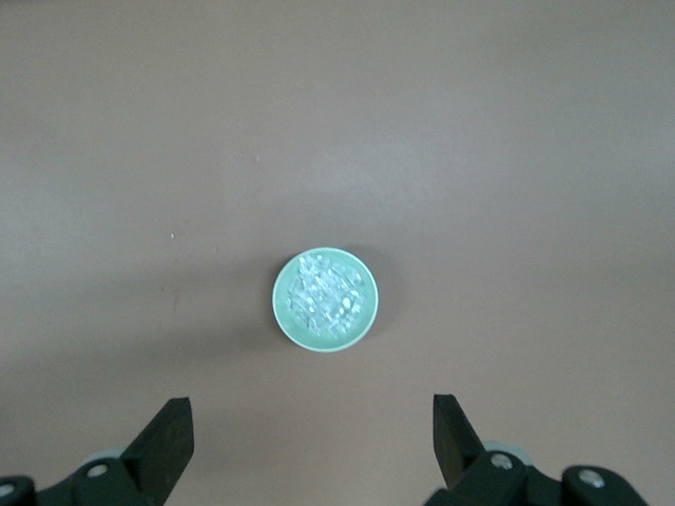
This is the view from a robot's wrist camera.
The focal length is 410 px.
Measure how far the point at (142, 286) and the bowl at (285, 316) are from each other.
A) 0.12m
B) 0.07m
C) 0.20m
Answer: C)
Range to the bowl at (285, 316)?
A) 0.54m
B) 1.10m
Answer: A)
How far apart are the point at (400, 182) and the point at (234, 20) in real space, point to point?
A) 0.45m
B) 0.31m
Answer: B)
Could you estimate how far the point at (400, 182) is from the camera?
A) 0.57m
B) 0.32m
Answer: A)
If I'm looking through this camera, how far away is the point at (128, 59)?
A) 1.05m
B) 0.53m
C) 0.27m
Answer: B)
